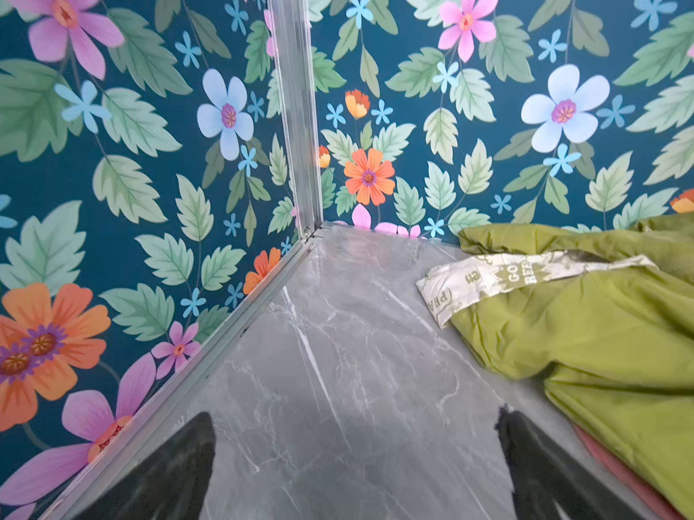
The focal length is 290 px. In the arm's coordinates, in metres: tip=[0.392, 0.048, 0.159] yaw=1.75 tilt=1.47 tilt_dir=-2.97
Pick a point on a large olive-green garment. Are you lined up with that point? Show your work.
Large olive-green garment: at (669, 347)
Where the gripper would land if lowered straight down: below the picture
Offset right in the picture ≈ 0.229 m
Offset up in the picture ≈ 0.094 m
Picture right, in the arm's axes = (cos(yaw), sin(yaw)) = (cos(1.75), sin(1.75)) = (-0.178, 0.984)
Picture up, in the arm's axes = (-sin(yaw), cos(yaw)) = (-0.984, -0.178)
Move = offset right × picture right + offset up × picture up = 0.229 × (-0.178, 0.984) + 0.094 × (-0.984, -0.178) = (-0.133, 0.209) m
Goal = tip + move = (0.392, 0.048) + (-0.133, 0.209) = (0.259, 0.257) m
Length of the move = √((-0.133)² + 0.209²) = 0.248 m
Lined up (within 0.02 m)? 0.248 ≥ 0.02, so no
